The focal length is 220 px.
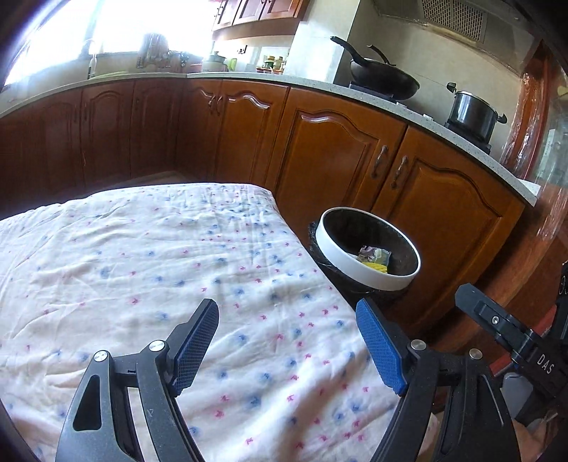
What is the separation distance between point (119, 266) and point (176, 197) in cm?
19.3

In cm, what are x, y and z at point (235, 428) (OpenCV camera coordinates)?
(-3.8, 14.7, 12.9)

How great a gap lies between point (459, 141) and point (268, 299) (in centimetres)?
63.4

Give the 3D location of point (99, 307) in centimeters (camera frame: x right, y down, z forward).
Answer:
(-19.5, 6.7, 16.8)

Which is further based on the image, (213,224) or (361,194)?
(361,194)

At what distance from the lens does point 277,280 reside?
28.4cm

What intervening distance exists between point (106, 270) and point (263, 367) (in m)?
0.21

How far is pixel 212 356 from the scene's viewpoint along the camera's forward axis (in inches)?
7.06

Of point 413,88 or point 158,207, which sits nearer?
point 158,207

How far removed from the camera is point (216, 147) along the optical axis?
3.516 feet

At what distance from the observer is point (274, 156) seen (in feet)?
2.76

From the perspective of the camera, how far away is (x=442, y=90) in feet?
2.41

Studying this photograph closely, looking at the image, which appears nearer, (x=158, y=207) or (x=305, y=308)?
(x=305, y=308)

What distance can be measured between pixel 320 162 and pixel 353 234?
35.6cm

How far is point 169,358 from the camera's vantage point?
0.220 ft

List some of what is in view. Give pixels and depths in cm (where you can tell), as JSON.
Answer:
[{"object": "wok", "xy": [383, 84], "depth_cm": 66.5}, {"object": "flowered cloth", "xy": [160, 267], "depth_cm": 23.8}, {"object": "round bin", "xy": [369, 283]}, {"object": "pot", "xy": [472, 110]}]

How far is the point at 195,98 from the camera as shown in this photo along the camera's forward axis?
107.0 centimetres

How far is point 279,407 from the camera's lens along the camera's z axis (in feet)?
0.51
